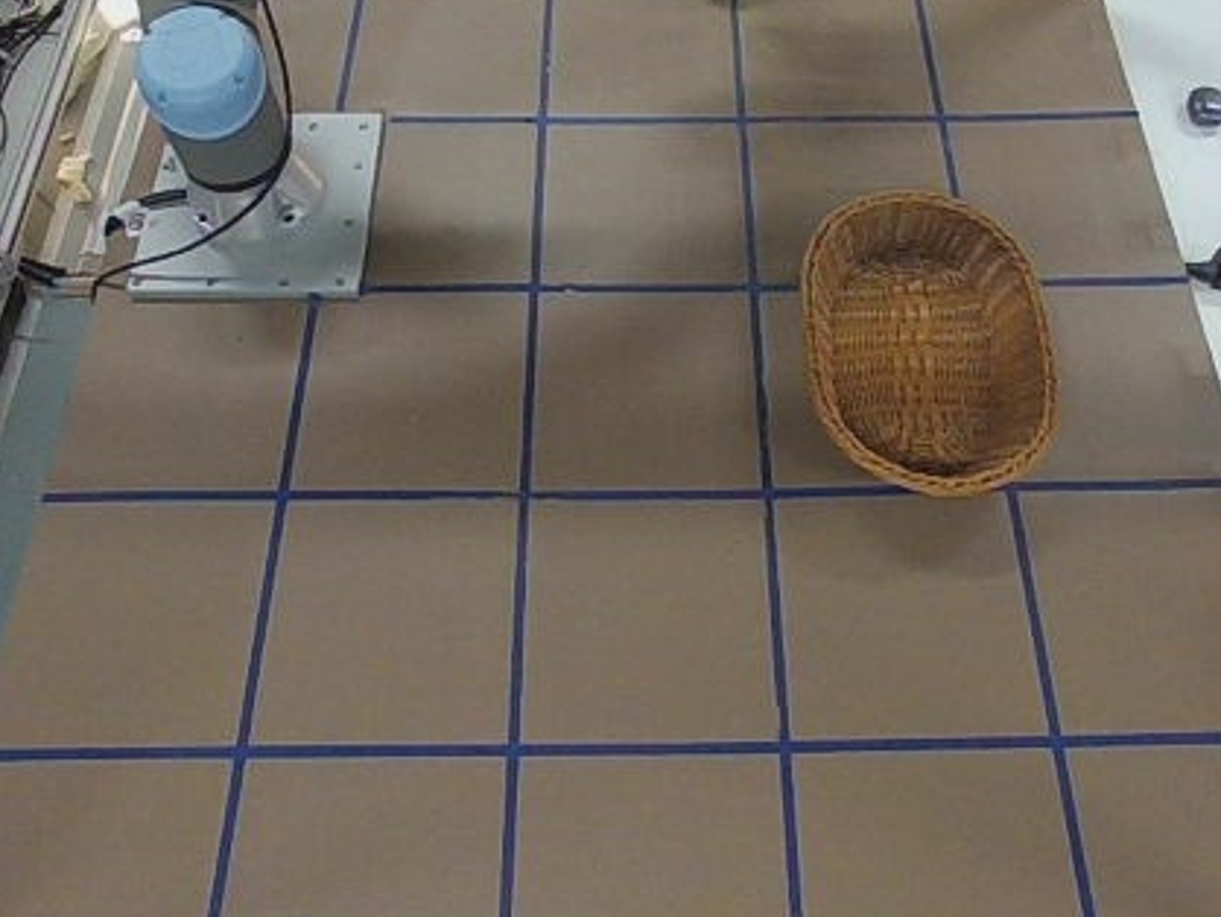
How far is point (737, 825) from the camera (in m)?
0.913
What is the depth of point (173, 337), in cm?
115.2
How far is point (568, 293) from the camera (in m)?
1.179
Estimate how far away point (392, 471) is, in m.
1.076
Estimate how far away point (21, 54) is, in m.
2.254
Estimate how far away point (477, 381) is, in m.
1.123
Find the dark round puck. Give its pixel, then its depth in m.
(1204, 106), 1.385 m
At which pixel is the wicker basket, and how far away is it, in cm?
(930, 325), 113.3 cm
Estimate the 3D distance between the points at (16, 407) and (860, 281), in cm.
165.6
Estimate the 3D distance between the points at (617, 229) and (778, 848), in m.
0.651
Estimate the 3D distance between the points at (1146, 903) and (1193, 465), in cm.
40.8
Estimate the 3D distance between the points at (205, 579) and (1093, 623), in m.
0.832
